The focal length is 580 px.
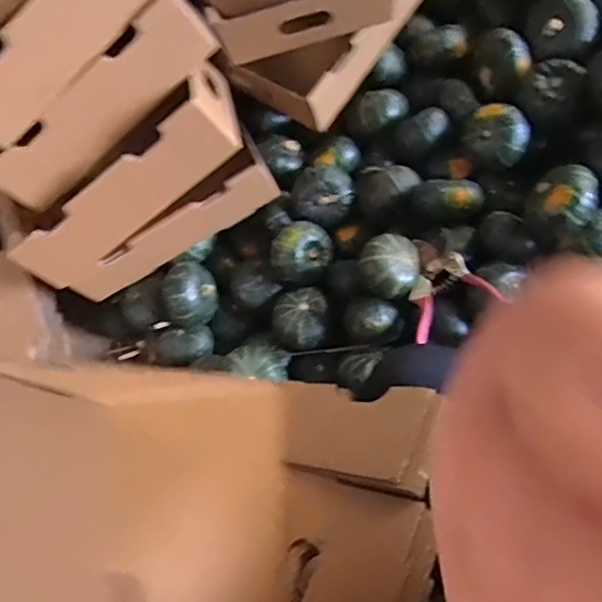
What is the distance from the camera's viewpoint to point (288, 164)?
99.3 centimetres

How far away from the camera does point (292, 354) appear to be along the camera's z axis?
0.902 m

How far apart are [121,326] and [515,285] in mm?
698

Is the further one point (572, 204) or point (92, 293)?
point (92, 293)

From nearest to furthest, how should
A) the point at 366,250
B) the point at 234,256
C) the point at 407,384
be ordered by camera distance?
the point at 407,384, the point at 366,250, the point at 234,256

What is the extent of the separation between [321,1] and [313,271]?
0.387 meters

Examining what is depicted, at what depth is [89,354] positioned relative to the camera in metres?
1.039

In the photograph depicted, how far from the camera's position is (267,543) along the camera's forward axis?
24.5 centimetres

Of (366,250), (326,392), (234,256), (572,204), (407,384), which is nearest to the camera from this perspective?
(407,384)

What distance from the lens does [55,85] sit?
0.754m

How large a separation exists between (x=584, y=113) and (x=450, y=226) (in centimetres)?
25.1

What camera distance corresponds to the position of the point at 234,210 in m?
0.941

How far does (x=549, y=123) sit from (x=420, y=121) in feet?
0.630

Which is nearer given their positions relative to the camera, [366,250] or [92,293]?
[366,250]

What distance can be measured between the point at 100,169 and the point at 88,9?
7.48 inches

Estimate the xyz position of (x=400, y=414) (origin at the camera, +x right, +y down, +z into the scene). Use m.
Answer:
(0.082, 0.093, 0.466)

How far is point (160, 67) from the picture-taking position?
767 mm

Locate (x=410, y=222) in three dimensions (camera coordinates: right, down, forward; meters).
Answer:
(0.168, -0.120, 0.880)

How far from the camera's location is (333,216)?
94.2cm

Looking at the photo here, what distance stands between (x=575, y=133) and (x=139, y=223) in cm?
63.7

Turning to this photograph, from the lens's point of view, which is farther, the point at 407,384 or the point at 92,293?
the point at 92,293

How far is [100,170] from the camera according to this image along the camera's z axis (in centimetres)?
78.8

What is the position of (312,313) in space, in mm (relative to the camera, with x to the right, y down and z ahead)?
(20, 21, 890)
